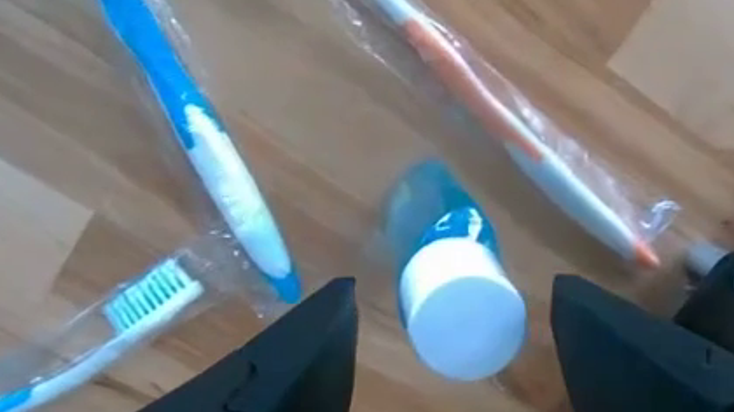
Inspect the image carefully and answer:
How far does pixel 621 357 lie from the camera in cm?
7.6

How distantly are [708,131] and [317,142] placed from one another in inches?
5.18

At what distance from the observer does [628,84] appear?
0.585ft

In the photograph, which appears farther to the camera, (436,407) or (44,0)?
(436,407)

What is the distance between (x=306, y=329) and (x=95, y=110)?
131mm

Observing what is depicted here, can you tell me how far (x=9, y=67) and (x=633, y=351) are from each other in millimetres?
185

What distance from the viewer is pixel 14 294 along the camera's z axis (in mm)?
191

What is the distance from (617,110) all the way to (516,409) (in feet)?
0.37

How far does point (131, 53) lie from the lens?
0.17 m

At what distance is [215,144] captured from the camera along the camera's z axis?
17.2 centimetres

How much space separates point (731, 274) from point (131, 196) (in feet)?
0.63

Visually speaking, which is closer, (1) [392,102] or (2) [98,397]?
(1) [392,102]

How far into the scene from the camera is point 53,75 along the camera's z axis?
0.576 ft

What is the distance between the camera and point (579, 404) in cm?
9.1

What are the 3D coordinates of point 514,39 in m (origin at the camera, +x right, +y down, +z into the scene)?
(0.047, -0.053, 0.174)

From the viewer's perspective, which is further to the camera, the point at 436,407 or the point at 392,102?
the point at 436,407

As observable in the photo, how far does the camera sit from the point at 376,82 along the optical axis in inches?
6.98

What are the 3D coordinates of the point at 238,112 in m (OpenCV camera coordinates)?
(-0.039, -0.029, 0.179)

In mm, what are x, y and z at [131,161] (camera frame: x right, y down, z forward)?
(-73, -14, 182)

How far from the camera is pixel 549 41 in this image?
0.17 meters
